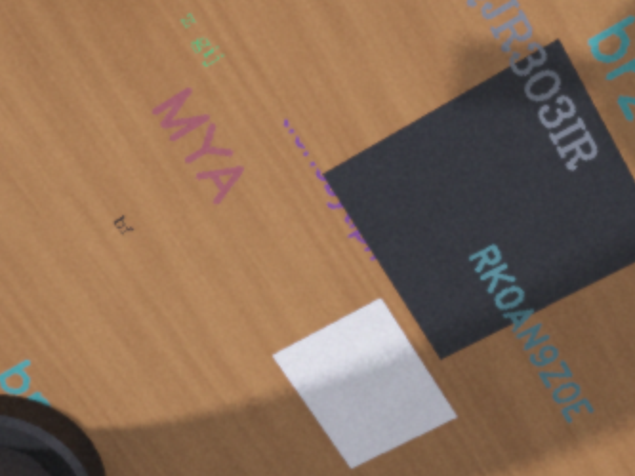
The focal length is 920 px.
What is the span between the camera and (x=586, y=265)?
1.257ft

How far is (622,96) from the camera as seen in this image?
357mm

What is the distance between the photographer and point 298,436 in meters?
0.423

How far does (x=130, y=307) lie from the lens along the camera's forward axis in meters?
0.406

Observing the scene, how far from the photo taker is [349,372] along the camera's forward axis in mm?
409

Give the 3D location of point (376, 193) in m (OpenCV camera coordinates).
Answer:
(0.024, -0.018, 0.379)

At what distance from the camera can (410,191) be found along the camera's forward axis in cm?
37.8

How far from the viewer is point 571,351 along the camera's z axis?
39.8 centimetres

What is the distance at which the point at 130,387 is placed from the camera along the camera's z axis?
1.380 ft

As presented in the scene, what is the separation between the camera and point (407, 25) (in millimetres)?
354
